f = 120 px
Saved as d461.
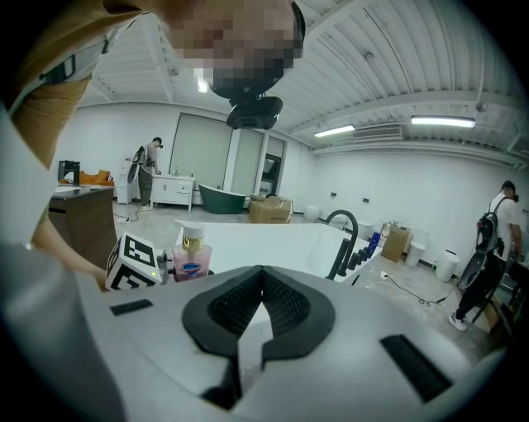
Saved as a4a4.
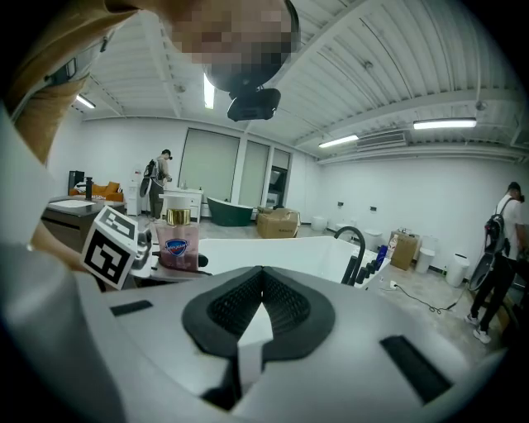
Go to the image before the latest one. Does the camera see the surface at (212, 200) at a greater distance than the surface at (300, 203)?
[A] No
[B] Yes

[A] No

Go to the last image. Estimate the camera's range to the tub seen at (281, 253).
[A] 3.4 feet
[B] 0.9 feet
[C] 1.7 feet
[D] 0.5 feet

[A] 3.4 feet

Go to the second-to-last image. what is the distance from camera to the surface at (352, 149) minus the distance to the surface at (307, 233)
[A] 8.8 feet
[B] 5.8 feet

[B] 5.8 feet

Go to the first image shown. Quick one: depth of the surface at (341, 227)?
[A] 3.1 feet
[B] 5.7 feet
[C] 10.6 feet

[C] 10.6 feet

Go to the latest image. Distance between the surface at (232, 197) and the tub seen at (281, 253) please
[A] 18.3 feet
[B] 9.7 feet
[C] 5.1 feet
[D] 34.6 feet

[B] 9.7 feet

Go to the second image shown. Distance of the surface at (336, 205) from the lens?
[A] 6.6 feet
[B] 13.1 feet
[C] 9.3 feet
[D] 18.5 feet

[B] 13.1 feet

